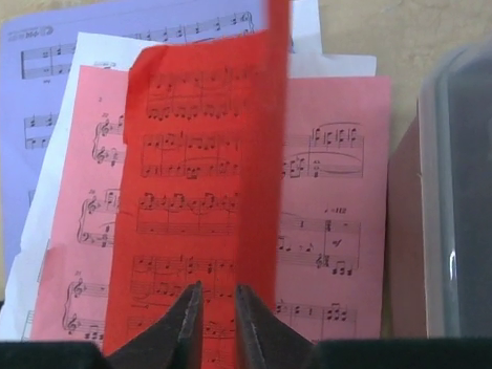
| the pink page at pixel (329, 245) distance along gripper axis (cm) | 10 |
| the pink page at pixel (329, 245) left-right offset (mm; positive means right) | 69 |
